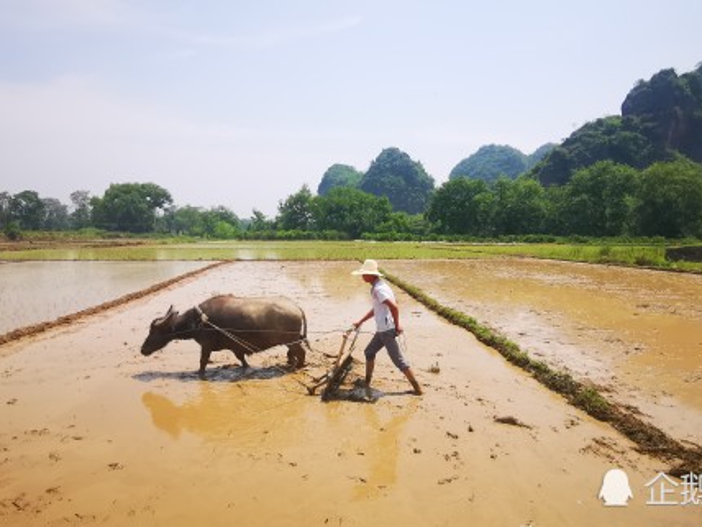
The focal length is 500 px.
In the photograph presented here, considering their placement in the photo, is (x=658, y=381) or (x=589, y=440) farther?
(x=658, y=381)

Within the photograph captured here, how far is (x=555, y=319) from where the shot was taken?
42.7 ft

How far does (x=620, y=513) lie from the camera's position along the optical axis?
4.17 metres

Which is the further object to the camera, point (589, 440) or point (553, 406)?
point (553, 406)

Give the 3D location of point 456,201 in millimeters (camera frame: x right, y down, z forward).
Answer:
(16628, -9748, 78077)

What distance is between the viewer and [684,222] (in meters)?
52.1

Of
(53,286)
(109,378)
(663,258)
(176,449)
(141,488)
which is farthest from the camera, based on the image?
(663,258)

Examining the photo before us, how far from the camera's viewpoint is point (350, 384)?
766 cm

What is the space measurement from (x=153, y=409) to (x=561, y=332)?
8831 mm

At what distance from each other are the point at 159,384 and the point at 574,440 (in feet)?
19.7

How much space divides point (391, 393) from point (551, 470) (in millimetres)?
2827

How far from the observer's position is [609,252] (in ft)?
106

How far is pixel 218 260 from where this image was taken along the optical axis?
34.9 meters

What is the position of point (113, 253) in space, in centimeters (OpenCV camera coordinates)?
(-1981, -81, 4262)

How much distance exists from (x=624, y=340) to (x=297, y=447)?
26.3 feet

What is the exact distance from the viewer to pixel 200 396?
24.3ft

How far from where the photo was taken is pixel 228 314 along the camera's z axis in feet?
27.9

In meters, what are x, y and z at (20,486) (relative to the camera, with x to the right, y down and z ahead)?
(-3.11, 2.10, 4.82)

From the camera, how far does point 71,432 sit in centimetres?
609

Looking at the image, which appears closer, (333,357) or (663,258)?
(333,357)

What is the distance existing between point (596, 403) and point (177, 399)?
18.9 ft

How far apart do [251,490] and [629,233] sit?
6125 centimetres

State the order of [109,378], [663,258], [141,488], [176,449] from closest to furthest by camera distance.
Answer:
[141,488], [176,449], [109,378], [663,258]
